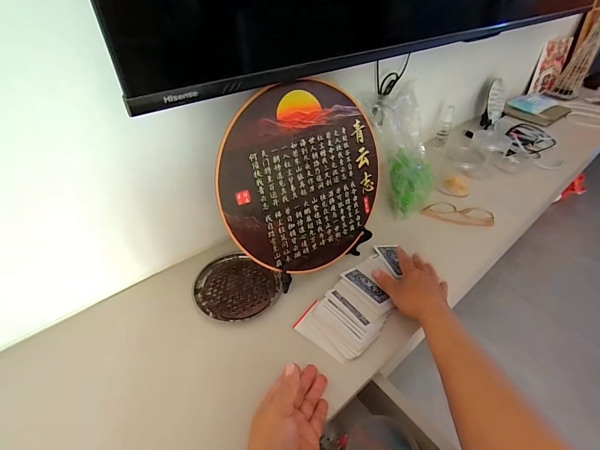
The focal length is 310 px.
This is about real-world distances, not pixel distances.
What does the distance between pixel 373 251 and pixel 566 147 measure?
1125mm

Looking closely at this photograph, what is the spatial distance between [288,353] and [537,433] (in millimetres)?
298

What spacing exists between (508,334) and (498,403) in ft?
3.951

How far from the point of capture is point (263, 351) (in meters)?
0.467

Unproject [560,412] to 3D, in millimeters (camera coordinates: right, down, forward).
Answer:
(758, 546, 893)

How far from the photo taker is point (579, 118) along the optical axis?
140.4 cm

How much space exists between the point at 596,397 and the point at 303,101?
1133 mm

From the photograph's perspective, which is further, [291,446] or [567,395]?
[567,395]

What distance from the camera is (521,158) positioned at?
0.942 meters

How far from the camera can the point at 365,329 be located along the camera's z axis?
18.47 inches

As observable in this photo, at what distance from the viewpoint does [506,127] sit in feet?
3.927

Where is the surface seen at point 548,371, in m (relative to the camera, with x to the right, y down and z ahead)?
(0.772, 0.455, 0.956)

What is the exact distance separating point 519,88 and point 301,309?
5.618ft

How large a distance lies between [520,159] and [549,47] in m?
0.967

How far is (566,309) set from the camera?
3.644 ft

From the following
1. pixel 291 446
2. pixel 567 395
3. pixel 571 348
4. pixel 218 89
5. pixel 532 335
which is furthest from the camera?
pixel 532 335

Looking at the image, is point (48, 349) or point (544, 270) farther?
point (544, 270)

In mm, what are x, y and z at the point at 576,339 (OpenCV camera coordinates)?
(966, 398, 1073)

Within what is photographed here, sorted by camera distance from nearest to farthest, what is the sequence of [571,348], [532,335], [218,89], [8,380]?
[218,89] < [8,380] < [571,348] < [532,335]

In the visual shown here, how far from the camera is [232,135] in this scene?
406mm

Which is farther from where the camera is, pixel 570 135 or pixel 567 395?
pixel 570 135

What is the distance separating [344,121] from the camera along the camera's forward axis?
1.631 feet

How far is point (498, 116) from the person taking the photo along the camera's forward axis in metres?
1.173
